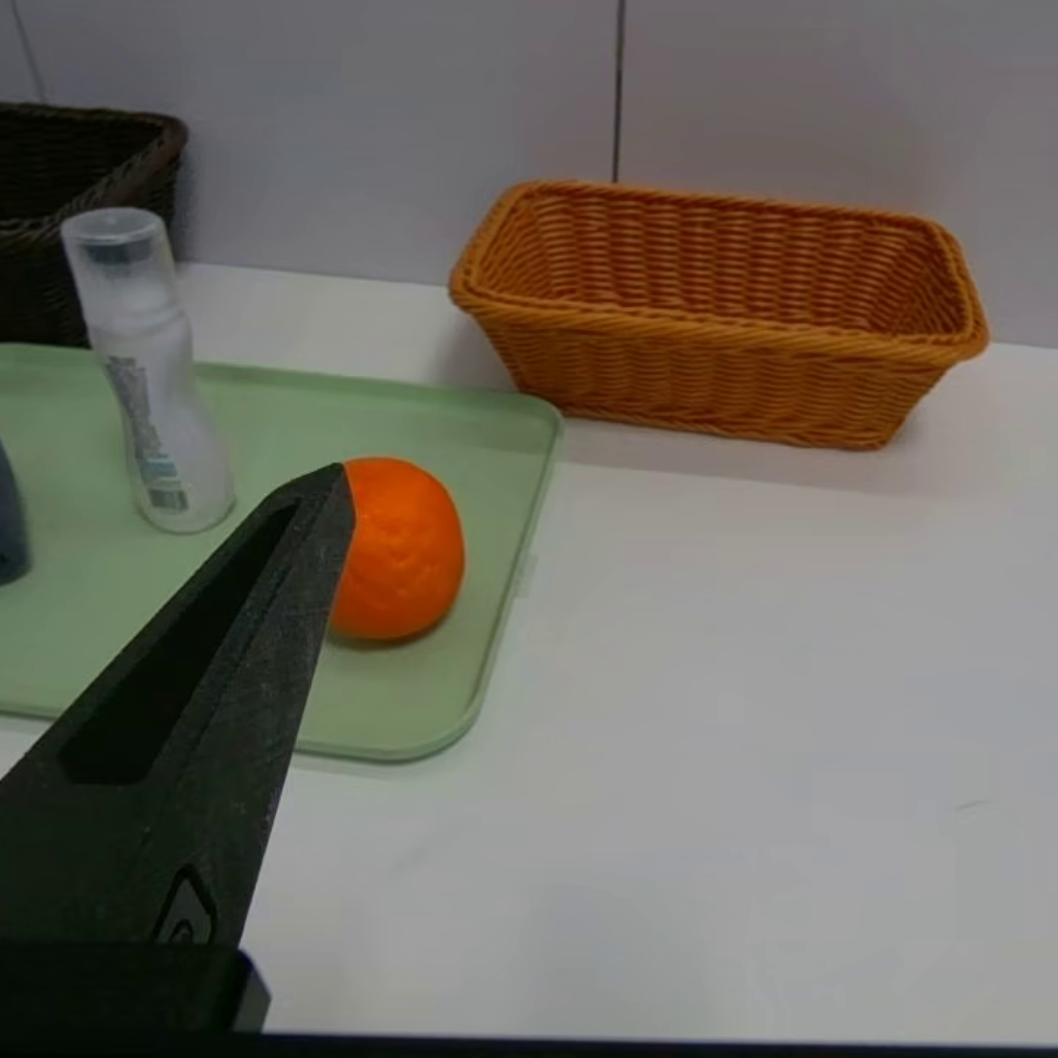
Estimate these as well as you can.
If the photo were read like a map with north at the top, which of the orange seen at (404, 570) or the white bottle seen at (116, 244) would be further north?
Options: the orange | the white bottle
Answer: the white bottle
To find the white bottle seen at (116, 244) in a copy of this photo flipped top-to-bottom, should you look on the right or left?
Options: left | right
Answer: left
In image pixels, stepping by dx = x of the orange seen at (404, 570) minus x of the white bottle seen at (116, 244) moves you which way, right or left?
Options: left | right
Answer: right
